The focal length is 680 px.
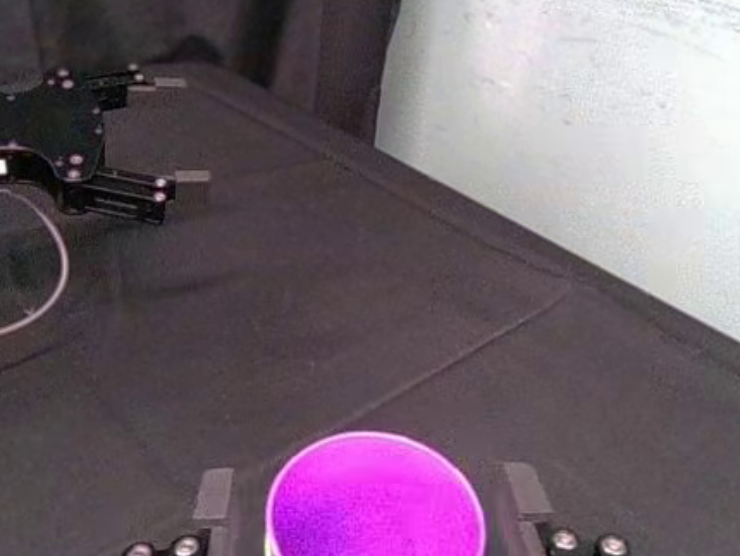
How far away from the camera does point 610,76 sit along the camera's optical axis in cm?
74.6

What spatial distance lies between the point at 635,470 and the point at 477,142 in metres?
0.629

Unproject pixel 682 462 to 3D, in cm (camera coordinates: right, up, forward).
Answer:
(16.1, -9.5, 36.0)

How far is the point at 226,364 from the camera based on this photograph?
15.10 inches

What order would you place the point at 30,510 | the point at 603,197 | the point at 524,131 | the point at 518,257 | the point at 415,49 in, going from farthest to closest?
the point at 415,49 > the point at 524,131 > the point at 603,197 > the point at 518,257 > the point at 30,510

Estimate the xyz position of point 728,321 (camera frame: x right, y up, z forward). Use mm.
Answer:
(372, -45, 729)

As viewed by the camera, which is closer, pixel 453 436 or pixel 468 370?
pixel 453 436

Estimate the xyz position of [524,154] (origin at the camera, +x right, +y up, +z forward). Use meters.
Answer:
(0.191, 0.156, 0.863)

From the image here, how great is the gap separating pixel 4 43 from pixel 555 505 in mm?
711

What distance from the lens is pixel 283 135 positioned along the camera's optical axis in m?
0.666

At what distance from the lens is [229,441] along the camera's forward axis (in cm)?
33.6

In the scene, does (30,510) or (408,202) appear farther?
(408,202)

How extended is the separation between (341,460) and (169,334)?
0.208 metres

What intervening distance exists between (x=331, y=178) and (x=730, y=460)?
1.209 ft

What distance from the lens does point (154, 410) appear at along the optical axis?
34.7 cm

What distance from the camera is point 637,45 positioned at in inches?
28.08

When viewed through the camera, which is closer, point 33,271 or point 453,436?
point 453,436

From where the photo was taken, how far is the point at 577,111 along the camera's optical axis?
0.788 meters

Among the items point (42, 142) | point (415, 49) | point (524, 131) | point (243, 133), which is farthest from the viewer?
point (415, 49)

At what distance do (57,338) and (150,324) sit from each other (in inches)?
2.11

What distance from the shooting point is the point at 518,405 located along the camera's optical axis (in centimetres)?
38.2

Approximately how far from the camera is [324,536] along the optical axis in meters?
0.231

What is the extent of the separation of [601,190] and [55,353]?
62.8 centimetres
